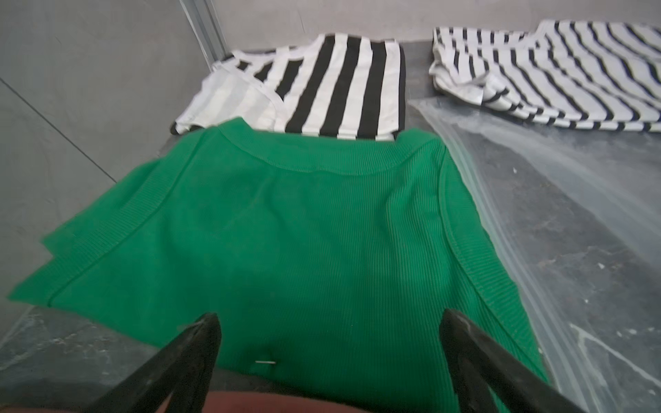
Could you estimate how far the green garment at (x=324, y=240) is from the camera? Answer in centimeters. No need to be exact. Depth: 16cm.
